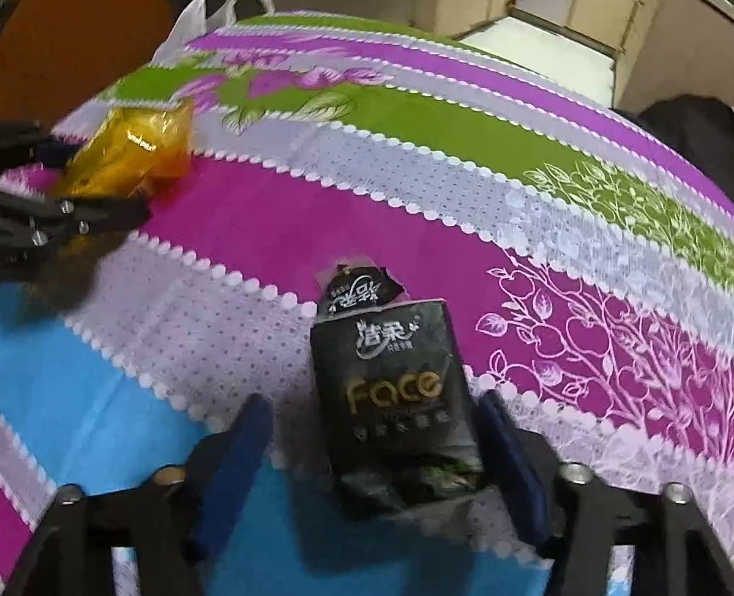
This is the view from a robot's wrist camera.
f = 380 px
Work out how far the black tissue pack at [396, 388] is from the camera's viewpoint. (in cm)
10
Depth of the spot at pixel [466, 288] from the viewer (cm)?
15
How much further away from here is the spot at pixel [625, 207] than the spot at pixel [283, 271] (cm)?
3
Checking: how far is the black tissue pack at [396, 388] from the spot at pixel [180, 557] (cm)?
7
whats closer to the camera the spot at pixel [520, 210] or the spot at pixel [532, 414]
spot at pixel [532, 414]
Depth estimate for the spot at pixel [603, 442], please. (in cm)
11
Where along the depth axis is the spot at pixel [180, 557], counting from the camera (cm)?
5
